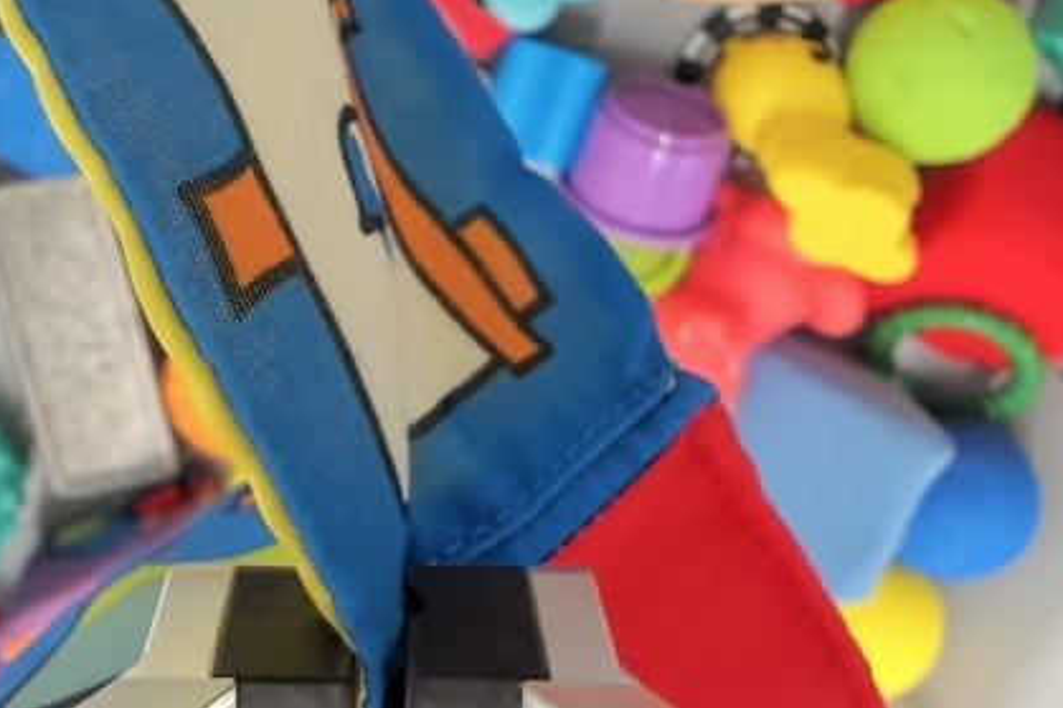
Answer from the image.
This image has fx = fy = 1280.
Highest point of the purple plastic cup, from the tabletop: 1.0 inches
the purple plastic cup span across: 1.9 inches
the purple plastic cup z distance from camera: 16.9 inches
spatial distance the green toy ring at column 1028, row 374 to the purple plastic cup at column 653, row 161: 6.7 inches
